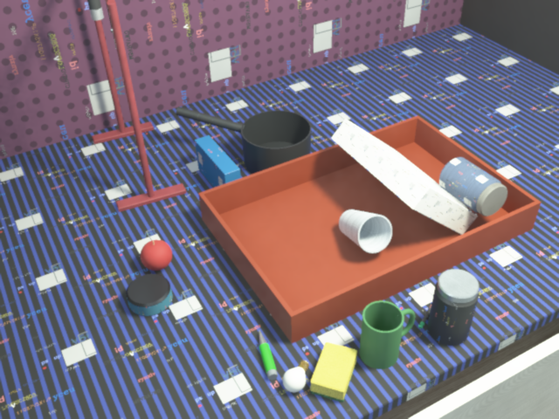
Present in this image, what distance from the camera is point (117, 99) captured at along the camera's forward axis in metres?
1.598

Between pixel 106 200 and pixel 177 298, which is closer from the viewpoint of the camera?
pixel 177 298

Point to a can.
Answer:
(148,294)

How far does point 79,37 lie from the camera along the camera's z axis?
1.526m

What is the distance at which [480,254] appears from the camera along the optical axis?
128.9 centimetres

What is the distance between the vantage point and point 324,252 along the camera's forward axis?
130.2cm

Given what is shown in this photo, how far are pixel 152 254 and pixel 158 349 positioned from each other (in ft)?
0.665

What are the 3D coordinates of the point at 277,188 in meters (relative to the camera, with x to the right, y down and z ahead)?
(-0.005, -0.050, 1.449)

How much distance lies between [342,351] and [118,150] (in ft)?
2.804

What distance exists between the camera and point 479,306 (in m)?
1.182

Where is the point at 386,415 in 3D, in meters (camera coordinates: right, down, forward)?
(0.326, 0.630, 1.902)

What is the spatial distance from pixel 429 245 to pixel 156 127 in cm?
81.0

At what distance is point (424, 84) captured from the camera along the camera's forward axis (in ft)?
6.021

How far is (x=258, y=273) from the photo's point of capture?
1.165 m

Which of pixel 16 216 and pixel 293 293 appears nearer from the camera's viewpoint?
pixel 293 293

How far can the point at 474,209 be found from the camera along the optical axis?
1.279 metres

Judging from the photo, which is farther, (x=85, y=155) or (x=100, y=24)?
(x=85, y=155)

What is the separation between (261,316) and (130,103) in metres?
0.512
